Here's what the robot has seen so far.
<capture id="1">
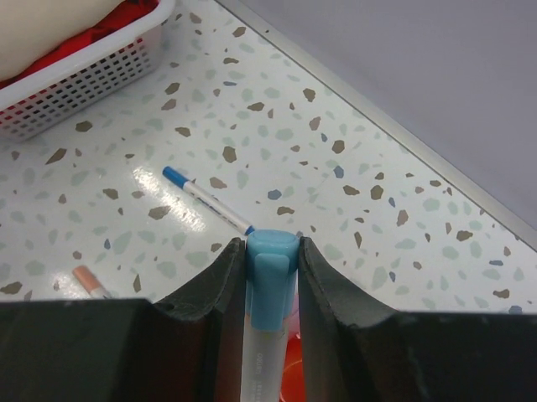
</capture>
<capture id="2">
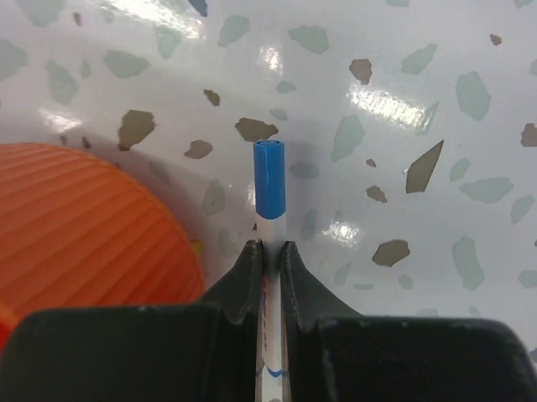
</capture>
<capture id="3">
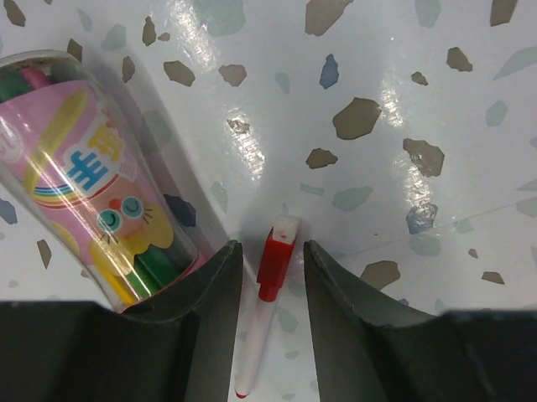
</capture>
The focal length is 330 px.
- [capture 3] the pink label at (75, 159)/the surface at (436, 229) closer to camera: The pink label at (75, 159)
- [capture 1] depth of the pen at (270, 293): 5 inches
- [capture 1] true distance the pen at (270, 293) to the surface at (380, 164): 12 inches
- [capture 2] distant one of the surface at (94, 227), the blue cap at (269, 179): The blue cap at (269, 179)
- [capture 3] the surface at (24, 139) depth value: 4 inches
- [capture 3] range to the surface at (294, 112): 5 inches
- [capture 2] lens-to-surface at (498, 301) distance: 7 inches
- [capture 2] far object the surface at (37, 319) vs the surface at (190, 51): The surface at (190, 51)
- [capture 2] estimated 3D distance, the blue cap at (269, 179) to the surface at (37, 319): 4 inches
